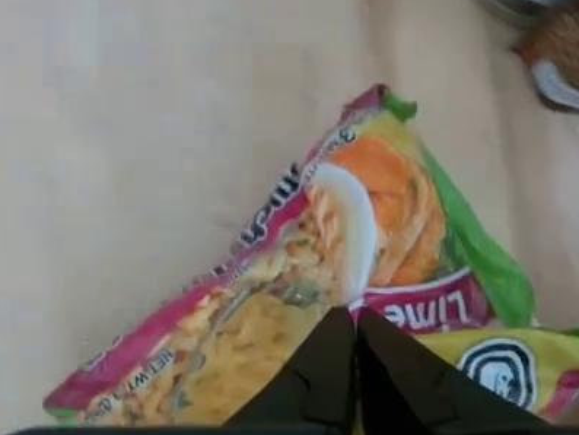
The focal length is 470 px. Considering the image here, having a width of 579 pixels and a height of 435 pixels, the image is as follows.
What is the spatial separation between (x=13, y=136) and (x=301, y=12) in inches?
4.08

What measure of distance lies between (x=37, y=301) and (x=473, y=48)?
173 millimetres

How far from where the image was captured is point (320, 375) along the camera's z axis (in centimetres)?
7.0

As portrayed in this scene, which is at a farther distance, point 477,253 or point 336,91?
point 336,91

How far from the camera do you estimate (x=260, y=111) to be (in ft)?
0.534

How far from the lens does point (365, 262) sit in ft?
0.386

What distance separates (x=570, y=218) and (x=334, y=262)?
0.108 metres

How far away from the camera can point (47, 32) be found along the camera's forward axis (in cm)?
15.7

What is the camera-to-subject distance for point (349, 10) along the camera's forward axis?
172 mm

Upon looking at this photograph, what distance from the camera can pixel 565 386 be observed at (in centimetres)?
12.2

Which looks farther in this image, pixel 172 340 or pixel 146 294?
pixel 146 294

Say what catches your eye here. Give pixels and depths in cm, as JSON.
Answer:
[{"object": "noodle packet", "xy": [314, 250], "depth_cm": 12.2}]

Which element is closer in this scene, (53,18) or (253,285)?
(253,285)

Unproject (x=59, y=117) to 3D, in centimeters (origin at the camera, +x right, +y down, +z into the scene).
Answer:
(-7.3, -3.2, 15.4)

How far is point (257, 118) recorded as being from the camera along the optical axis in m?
0.162

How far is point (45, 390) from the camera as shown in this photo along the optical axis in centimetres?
14.1

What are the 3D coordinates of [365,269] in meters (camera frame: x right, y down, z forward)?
(0.019, 0.013, 0.117)

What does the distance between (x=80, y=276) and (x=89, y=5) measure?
0.089 meters
